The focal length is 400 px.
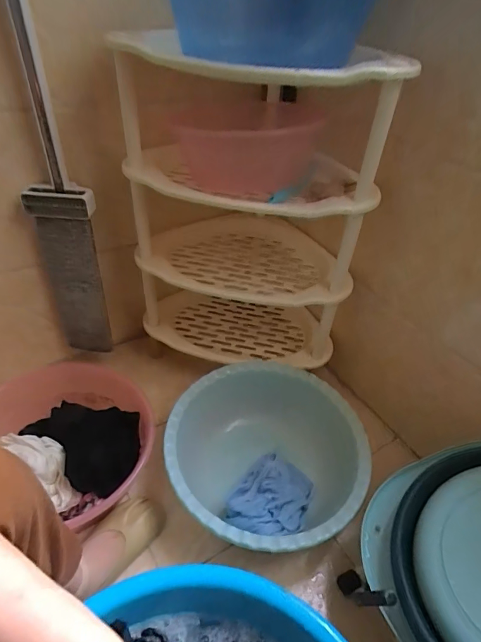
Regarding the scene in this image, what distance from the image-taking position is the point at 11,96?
2.032 feet

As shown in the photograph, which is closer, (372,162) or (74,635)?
(74,635)

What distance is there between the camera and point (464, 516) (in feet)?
1.846

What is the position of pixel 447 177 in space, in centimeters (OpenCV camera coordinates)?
(34.8, -24.2, 67.2)

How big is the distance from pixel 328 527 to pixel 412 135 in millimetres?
656

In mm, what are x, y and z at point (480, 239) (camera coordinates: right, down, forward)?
(389, -132, 647)

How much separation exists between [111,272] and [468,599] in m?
0.860

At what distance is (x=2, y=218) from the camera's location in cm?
75.9

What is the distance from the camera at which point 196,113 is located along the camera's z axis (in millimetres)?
810

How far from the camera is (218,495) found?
2.576 ft

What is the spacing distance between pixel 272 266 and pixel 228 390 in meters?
0.296

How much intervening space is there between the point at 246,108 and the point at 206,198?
0.958 feet

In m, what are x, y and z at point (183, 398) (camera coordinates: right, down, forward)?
(-0.114, 0.156, 0.804)

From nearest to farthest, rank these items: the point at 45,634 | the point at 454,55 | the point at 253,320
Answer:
1. the point at 45,634
2. the point at 454,55
3. the point at 253,320

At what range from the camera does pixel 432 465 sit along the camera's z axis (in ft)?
2.049

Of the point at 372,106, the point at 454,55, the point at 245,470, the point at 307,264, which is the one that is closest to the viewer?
the point at 454,55

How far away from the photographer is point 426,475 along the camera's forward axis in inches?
24.22

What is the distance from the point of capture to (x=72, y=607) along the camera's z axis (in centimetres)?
24.2

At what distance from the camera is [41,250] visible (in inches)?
31.51

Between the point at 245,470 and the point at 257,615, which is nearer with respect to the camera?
the point at 257,615

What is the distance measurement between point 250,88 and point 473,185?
45.3cm

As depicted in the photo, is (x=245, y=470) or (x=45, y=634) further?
(x=245, y=470)

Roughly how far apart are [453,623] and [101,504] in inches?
20.63
